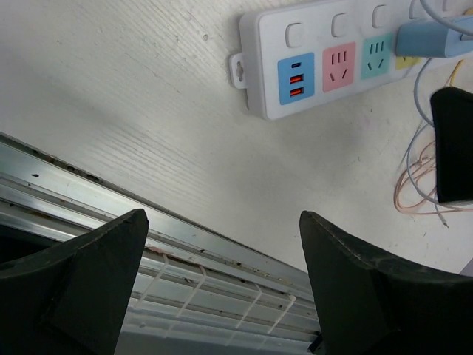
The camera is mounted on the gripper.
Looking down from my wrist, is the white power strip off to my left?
No.
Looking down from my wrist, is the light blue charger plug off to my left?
No.
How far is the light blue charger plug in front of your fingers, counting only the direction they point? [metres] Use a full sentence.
Depth-wise, along the approach, the light blue charger plug lies in front of the fingers by 0.149 m.
